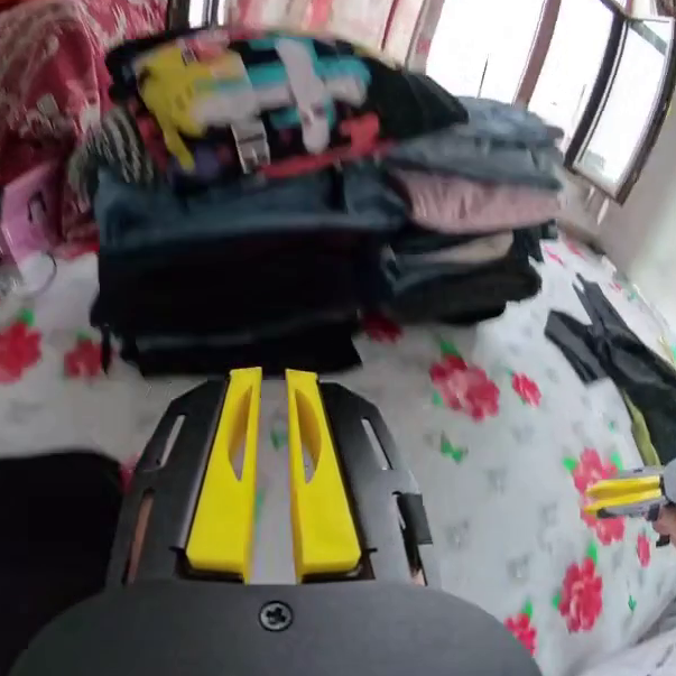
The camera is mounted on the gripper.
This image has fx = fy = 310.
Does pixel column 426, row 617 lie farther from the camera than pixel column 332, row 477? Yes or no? No.
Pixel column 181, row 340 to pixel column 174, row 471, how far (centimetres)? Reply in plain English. Pixel column 174, row 471 lies at a distance from pixel column 181, row 340 of about 31.8 centimetres.
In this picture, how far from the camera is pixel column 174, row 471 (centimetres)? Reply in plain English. In this image, the depth of pixel column 174, row 471 is roughly 6.9 centimetres.
